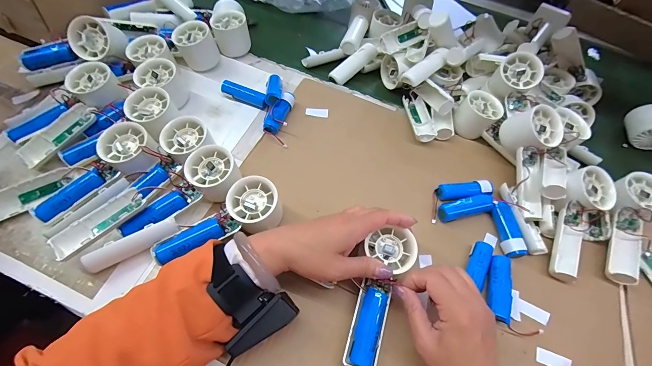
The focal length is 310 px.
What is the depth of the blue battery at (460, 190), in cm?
42.3
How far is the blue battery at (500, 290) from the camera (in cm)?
36.0
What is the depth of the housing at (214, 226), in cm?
35.6
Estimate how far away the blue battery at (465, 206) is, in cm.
41.2
